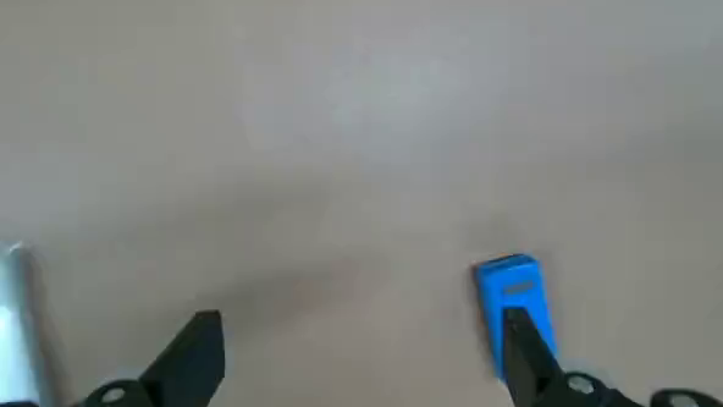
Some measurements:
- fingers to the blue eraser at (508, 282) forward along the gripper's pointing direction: 26 centimetres.
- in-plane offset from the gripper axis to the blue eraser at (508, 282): Right by 11 centimetres / down by 10 centimetres.
